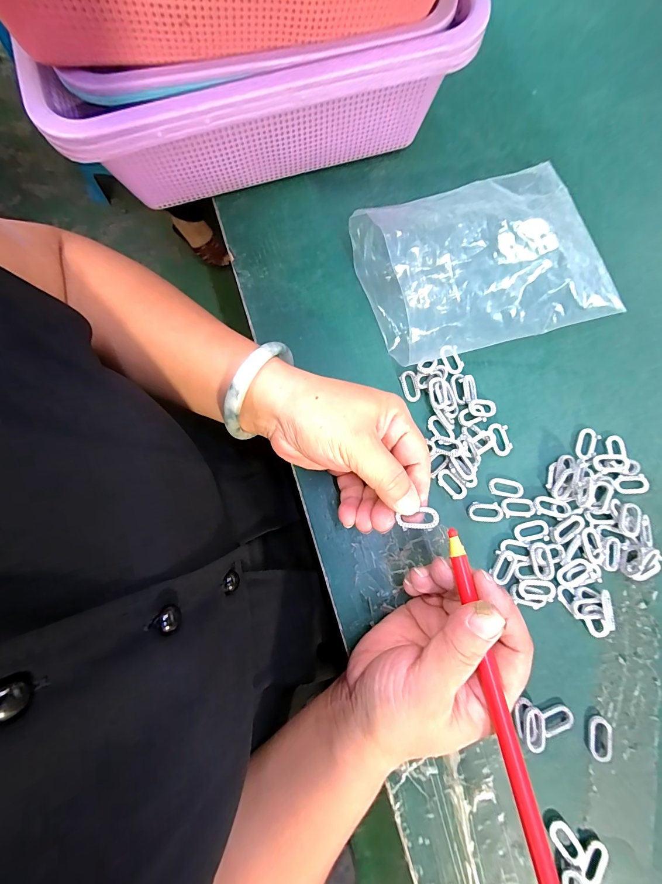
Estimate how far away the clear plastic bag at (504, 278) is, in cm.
25.8
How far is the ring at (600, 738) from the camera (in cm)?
22.2
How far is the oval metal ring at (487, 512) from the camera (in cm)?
24.8
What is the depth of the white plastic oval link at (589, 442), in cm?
25.7
